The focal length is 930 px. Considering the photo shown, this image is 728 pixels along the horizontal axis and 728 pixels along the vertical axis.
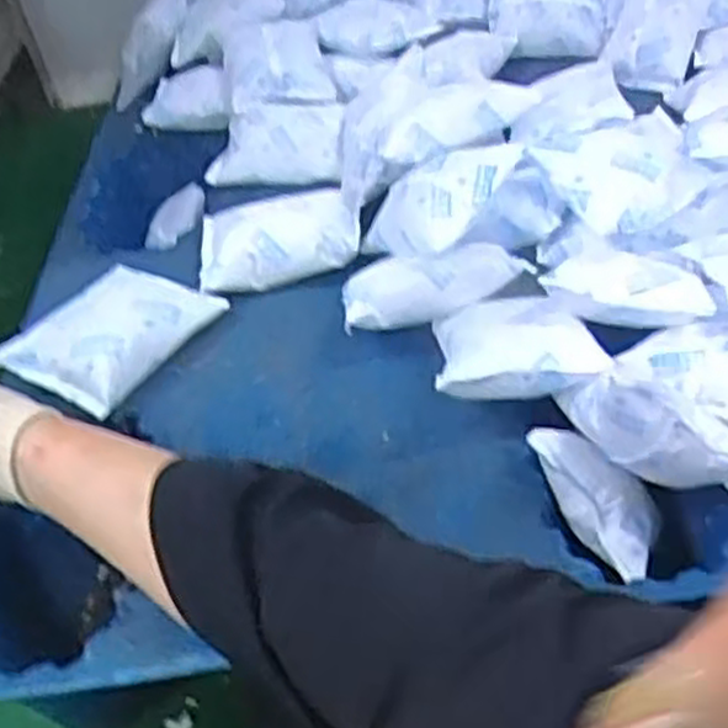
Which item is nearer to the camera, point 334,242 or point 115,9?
point 334,242

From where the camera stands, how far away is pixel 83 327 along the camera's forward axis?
0.768 metres

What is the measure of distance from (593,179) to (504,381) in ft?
0.700

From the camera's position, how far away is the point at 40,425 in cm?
62.8

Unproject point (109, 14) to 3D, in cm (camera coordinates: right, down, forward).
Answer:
(-37.0, -51.4, 141.5)

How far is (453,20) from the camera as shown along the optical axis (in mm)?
1189

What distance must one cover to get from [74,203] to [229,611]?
66.5 cm

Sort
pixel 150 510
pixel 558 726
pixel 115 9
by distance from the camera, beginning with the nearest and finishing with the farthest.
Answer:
pixel 558 726 → pixel 150 510 → pixel 115 9

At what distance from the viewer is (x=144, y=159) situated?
112.0 centimetres

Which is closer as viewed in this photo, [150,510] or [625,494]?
[150,510]

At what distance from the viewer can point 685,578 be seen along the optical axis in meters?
0.574

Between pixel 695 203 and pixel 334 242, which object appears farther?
pixel 334 242

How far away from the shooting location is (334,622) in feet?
1.557

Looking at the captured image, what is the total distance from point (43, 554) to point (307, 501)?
328 mm

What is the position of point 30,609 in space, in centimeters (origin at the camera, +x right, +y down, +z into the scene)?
(-25.1, 18.6, 74.0)

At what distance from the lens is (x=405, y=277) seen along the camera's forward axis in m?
0.759

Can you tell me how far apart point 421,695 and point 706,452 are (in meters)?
0.244

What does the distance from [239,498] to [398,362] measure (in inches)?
11.05

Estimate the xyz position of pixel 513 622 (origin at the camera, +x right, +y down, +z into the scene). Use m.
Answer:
(0.071, 0.122, 0.434)

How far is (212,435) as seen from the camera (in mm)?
738

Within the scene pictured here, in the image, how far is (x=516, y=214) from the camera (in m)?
0.783

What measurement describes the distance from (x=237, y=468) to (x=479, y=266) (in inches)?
11.47

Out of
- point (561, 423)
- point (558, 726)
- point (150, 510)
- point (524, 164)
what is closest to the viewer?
point (558, 726)
